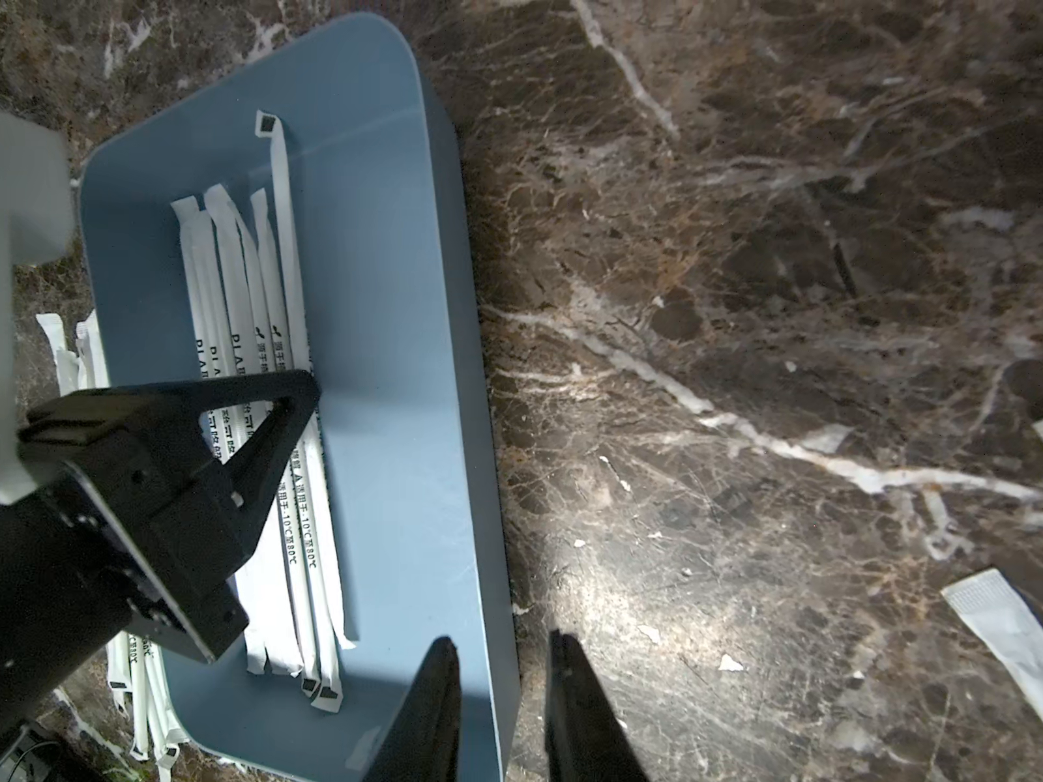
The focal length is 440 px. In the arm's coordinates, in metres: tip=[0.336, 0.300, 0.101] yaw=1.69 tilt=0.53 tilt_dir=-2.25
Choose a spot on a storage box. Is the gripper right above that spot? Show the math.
Storage box: pixel (420, 339)
Where the gripper would land: (584, 518)
Gap right in the picture ≈ -0.071 m
Gap up in the picture ≈ 0.067 m
Picture right, in the arm's axes = (cos(yaw), sin(yaw)) = (cos(1.69), sin(1.69)) = (-0.119, 0.993)
Picture up, in the arm's axes = (-sin(yaw), cos(yaw)) = (-0.993, -0.119)
Move = gap right × picture right + gap up × picture up = -0.071 × (-0.119, 0.993) + 0.067 × (-0.993, -0.119) = (-0.058, -0.078) m
New position = tip + move = (0.336, 0.300) + (-0.058, -0.078) = (0.278, 0.222) m
Length of the move = √((-0.058)² + (-0.078)²) = 0.097 m
Lined up (within 0.02 m)? 0.097 ≥ 0.02, so no
